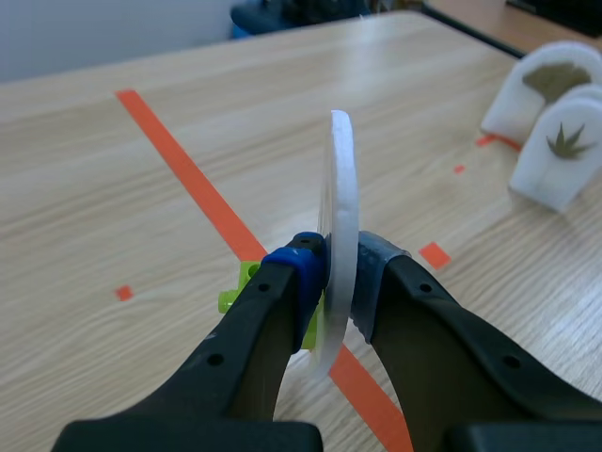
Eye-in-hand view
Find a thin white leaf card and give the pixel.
339,227
